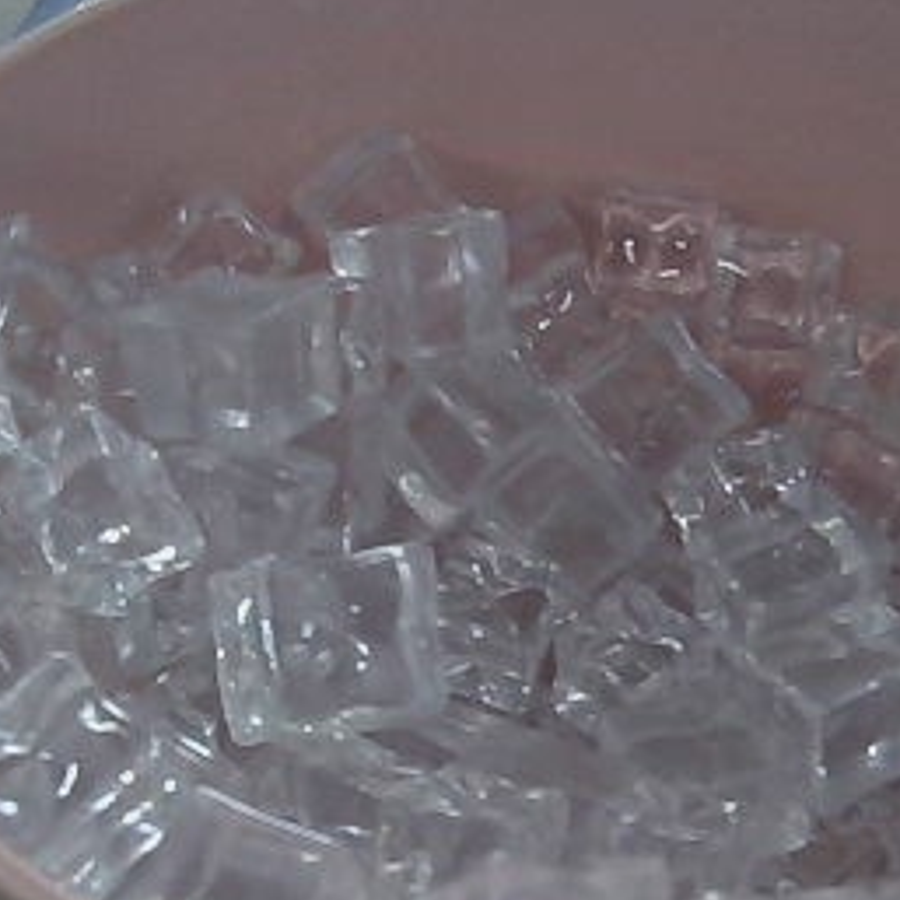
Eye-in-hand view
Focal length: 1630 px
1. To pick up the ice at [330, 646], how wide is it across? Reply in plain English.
roughly 28 mm
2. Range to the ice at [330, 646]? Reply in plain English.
Estimated at 207 mm.
